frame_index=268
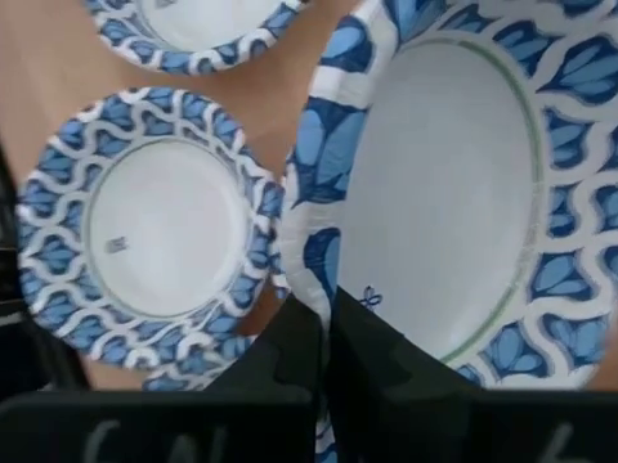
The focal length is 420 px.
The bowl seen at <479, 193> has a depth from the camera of 16.9 centimeters.
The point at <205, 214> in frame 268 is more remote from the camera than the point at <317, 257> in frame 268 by 21.4 centimeters.
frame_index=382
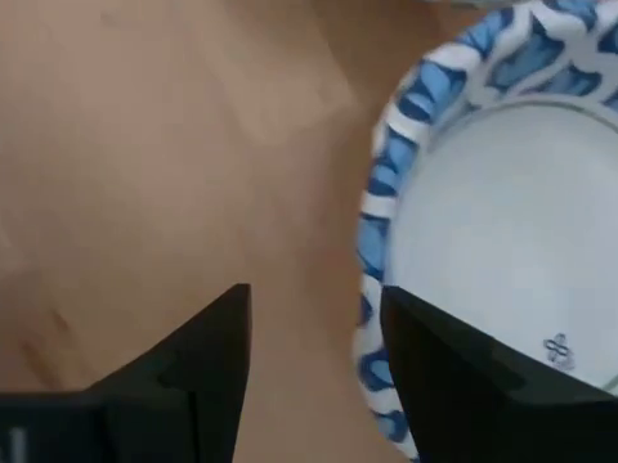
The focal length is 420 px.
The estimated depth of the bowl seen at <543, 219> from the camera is 17.5 centimeters.
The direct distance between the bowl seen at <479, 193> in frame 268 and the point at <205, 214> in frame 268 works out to 19.6 centimeters.
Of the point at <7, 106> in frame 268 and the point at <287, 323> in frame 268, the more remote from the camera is the point at <7, 106> in frame 268.
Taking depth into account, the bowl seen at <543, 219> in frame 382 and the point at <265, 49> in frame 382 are 13.3 centimeters apart.
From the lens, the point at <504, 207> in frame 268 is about 17.4 centimeters away.
